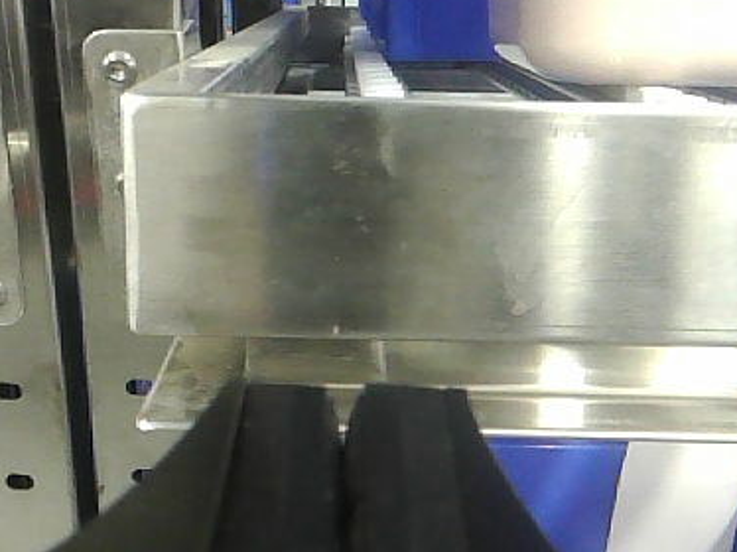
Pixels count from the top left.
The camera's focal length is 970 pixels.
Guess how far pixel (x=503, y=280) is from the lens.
Roughly 27.2 cm.
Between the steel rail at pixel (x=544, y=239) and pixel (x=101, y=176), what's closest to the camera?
The nearer one is the steel rail at pixel (x=544, y=239).
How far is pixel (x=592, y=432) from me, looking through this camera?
Close to 28.5 cm.
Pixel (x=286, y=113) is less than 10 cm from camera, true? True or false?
false
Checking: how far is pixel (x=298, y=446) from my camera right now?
Maybe 9.9 cm.
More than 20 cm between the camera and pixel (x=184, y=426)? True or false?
true
